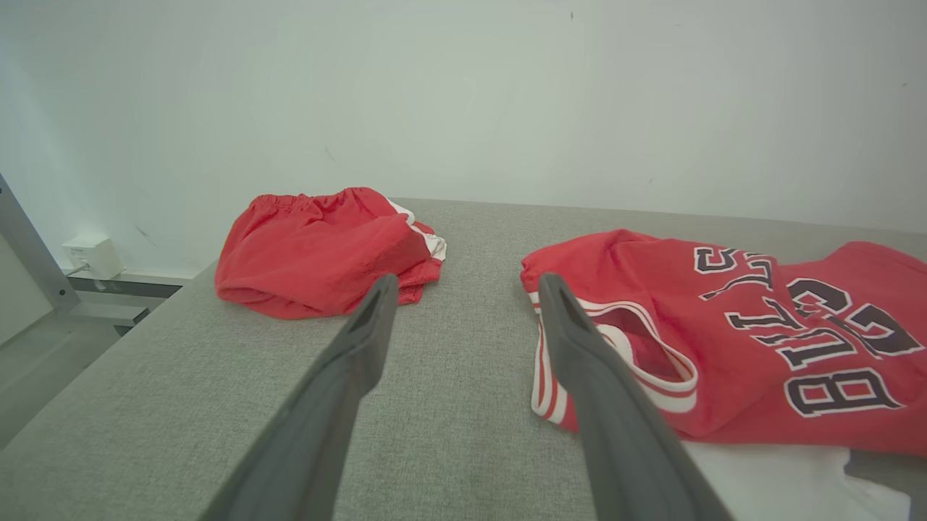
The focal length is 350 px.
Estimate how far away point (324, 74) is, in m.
0.569
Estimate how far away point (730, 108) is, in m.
0.558
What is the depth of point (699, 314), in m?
0.221
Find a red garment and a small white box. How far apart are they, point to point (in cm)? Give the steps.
Red garment: at (770, 349), depth ≈ 18.9 cm
Small white box: at (88, 250), depth ≈ 71.6 cm
Gap in the image plane ≈ 99.9 cm
Depth gap = 71.6 - 18.9 = 52.7 cm
Straight-line distance = sqrt(gap in the image plane^2 + depth gap^2) = sqrt(99.9^2 + 52.7^2) = 112.9 cm
